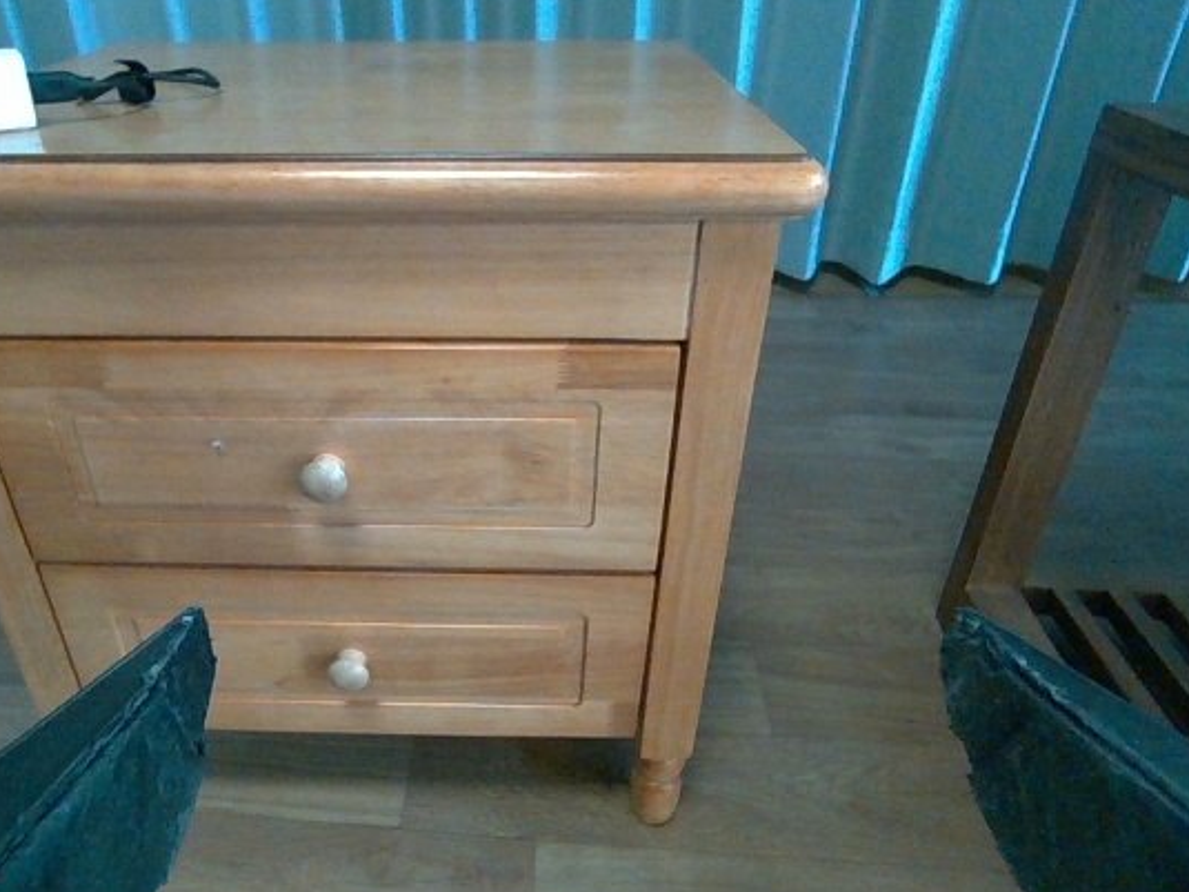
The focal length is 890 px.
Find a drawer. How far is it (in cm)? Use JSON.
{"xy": [470, 655], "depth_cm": 55.4}
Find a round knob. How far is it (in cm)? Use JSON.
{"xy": [350, 666], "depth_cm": 54.0}
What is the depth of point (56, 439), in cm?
47.5
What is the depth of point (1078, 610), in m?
0.746
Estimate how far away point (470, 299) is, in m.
0.426
